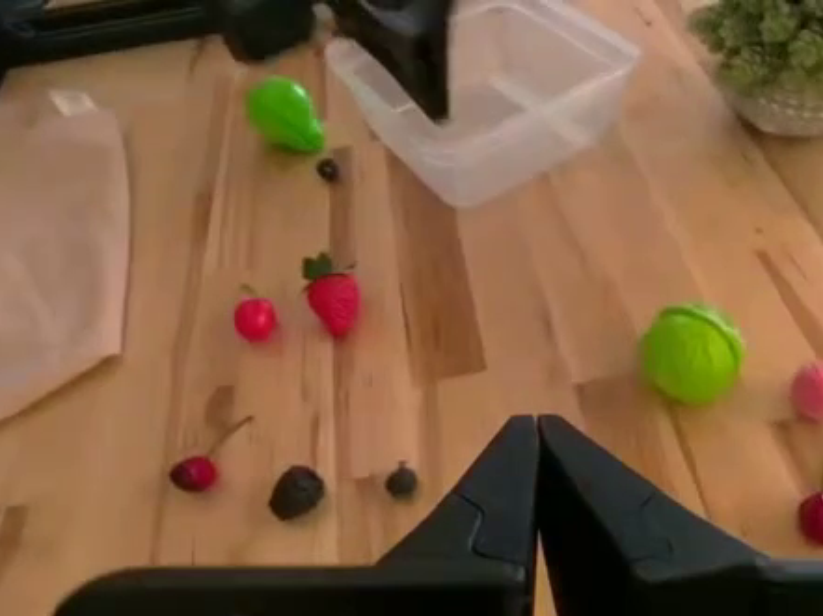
If paper is unrolled rightward across the image from beyond both, which of the green ball or the green pear vanishes under it first? the green pear
If I exchange the positions of the green ball and the green pear, which way does the green ball travel in this photo, right or left? left
If the lens is focused on the green pear, should I tell the photographer to turn the focus nearer or farther to sharpen the green ball? nearer
